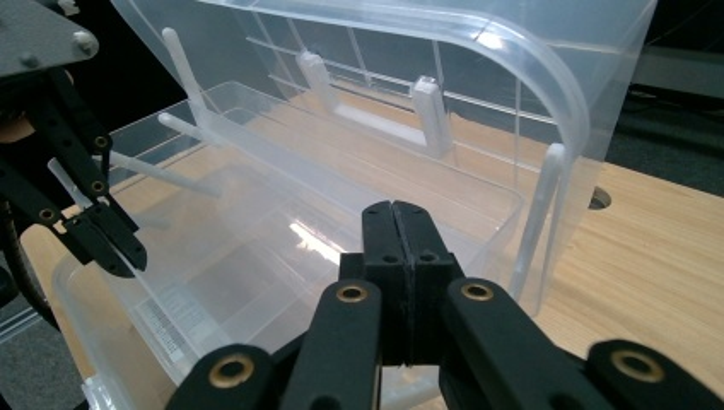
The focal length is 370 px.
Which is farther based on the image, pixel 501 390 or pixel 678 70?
pixel 678 70

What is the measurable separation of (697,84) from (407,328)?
1838mm

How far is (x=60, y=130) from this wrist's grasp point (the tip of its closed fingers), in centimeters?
17.1

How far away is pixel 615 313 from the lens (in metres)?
0.33

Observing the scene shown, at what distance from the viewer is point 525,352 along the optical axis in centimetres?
5.5

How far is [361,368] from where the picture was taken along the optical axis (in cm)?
5.3

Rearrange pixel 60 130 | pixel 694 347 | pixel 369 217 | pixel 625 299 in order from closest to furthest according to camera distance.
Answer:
pixel 369 217 < pixel 60 130 < pixel 694 347 < pixel 625 299

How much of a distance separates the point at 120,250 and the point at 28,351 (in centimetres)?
139.3

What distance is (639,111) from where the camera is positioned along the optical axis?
1.54 meters

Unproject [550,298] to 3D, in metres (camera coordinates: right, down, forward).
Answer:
(0.178, 0.088, 0.347)

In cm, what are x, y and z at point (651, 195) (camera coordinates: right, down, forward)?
(34.4, -1.1, 43.6)

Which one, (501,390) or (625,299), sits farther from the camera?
(625,299)

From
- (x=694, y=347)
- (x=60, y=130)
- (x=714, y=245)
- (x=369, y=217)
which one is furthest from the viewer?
(x=714, y=245)

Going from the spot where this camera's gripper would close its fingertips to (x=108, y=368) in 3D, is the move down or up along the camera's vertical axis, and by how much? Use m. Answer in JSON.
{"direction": "down", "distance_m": 0.101}

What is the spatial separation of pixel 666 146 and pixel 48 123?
174.3cm

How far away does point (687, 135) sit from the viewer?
4.549ft

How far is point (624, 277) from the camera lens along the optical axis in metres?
0.36

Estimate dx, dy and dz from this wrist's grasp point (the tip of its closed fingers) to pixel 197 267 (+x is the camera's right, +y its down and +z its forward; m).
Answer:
(-0.165, 0.053, 0.240)

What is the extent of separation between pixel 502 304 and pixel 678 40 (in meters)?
1.88

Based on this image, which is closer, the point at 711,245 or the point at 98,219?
the point at 98,219

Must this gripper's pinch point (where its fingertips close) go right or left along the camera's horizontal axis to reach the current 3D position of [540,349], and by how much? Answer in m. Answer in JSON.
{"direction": "right", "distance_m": 0.018}

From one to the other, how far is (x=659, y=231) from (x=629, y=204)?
0.05 m

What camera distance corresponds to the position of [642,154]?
4.384 ft

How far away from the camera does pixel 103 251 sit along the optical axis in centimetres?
19.3

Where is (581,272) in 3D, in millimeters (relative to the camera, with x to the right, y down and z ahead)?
(218, 67, 366)

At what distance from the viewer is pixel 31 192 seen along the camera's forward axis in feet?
0.57
